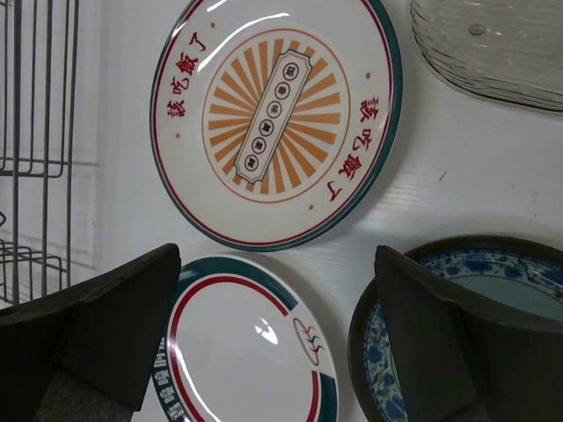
How far ahead of the fingertips is the rack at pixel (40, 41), measured along the gripper's pointing direction? Roughly is fine.
=> Around 31 cm to go.
How far ahead of the fingertips is the plate at pixel (276, 97), measured along the gripper's pointing direction? Roughly is fine.
=> Around 14 cm to go.
How should I move, left or right, to get my gripper in line with the rack?
=> Left, that's it.
